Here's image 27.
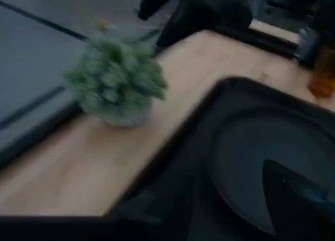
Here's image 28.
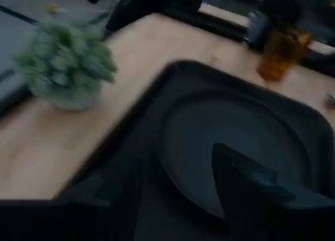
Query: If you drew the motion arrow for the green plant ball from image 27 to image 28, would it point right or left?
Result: left
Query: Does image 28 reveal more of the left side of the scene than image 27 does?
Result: no
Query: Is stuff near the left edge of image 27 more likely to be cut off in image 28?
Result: yes
